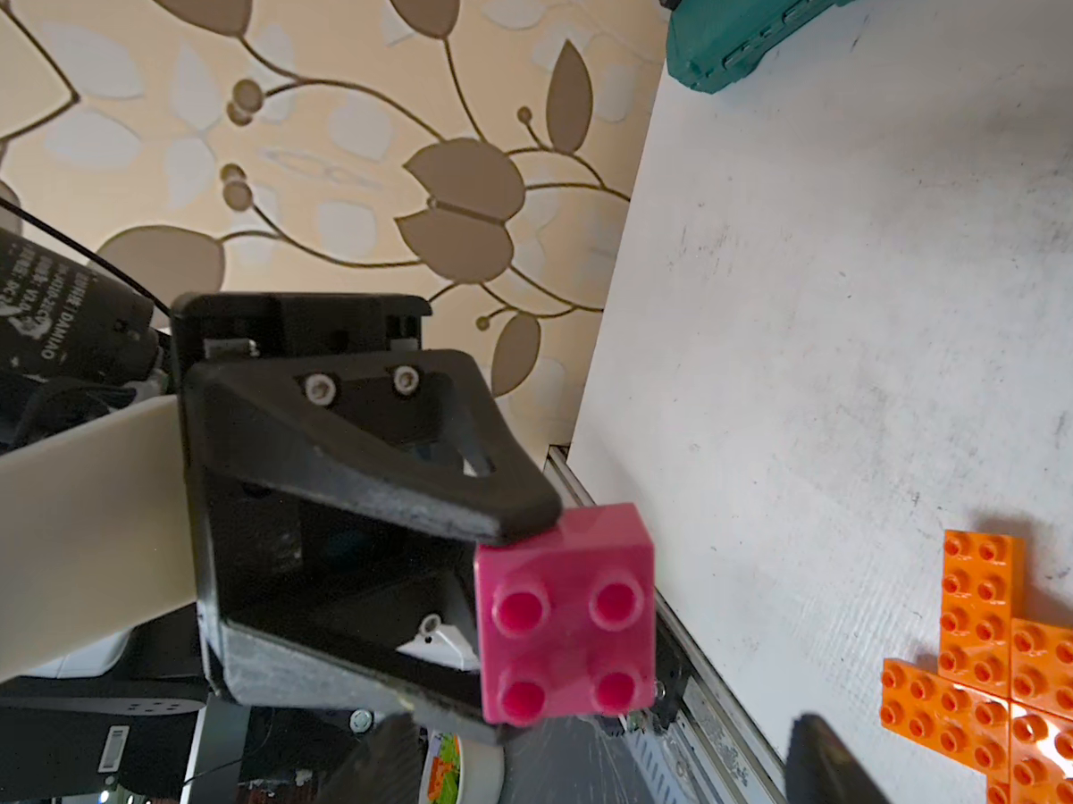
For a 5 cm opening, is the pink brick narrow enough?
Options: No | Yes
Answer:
Yes
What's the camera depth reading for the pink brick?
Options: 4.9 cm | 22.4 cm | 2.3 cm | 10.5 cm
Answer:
10.5 cm
